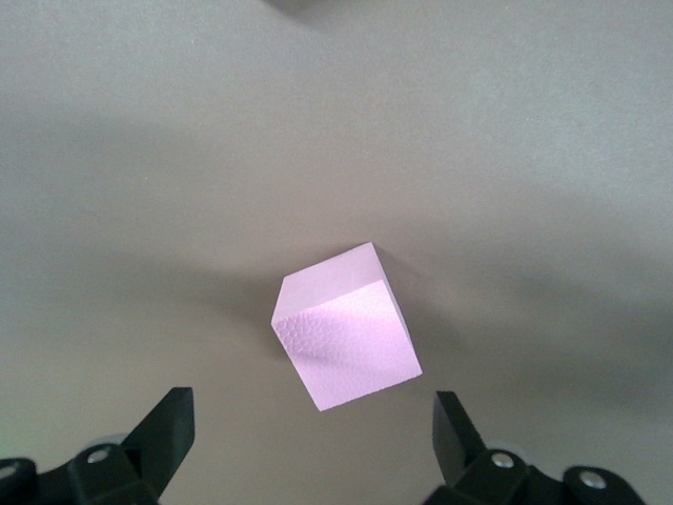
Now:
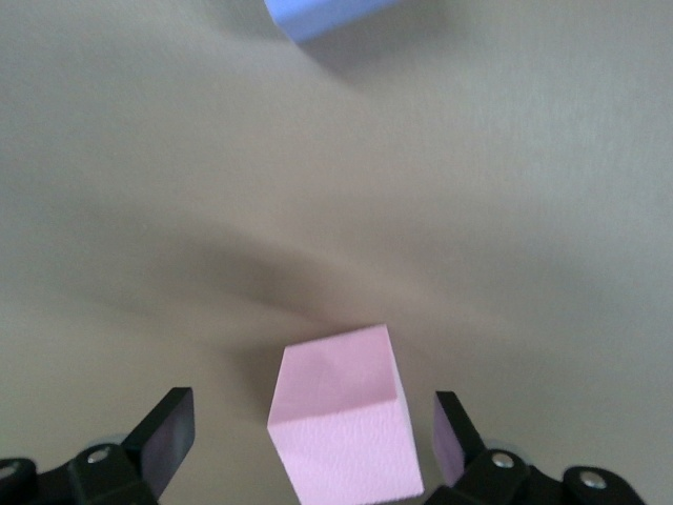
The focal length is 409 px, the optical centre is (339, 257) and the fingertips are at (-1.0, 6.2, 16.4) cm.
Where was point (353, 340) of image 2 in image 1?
[344, 258]
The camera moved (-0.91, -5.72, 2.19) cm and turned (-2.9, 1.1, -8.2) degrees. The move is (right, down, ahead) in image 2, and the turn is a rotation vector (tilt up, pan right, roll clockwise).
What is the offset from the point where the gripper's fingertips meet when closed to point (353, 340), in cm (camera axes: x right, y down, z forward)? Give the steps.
In image 1: (344, 258)
Lens distortion: small
Corrected for the turn = (344, 258) rotated by (2.9, -1.1, 8.2) degrees = (337, 237)
Disparity in y = 237 - 340 = -103 px
Pixels from centre = 237 - 257 = -20 px
Depth = (focal length × move down - pixels from centre × move ahead) / disparity = (409 × (-5.72) - (-20) × 2.19) / (-103) = (-2339.48 - (-43.8)) / (-103) = -2295.68 / (-103) = 22.3 cm
Right of the camera = (x - centre x) × depth / focal length = (353 - 339) × 22.3 / 409 = 0.8 cm
Down from the camera = (y - centre y) × depth / focal length = (340 - 257) × 22.3 / 409 = 4.5 cm
Offset = (right, down, depth) - fingertips = (0.8, 4.5, 22.3) - (-1.0, 6.2, 16.4) = (1.8, -1.7, 5.9) cm
If I closed now, would that point be between the fingertips? no
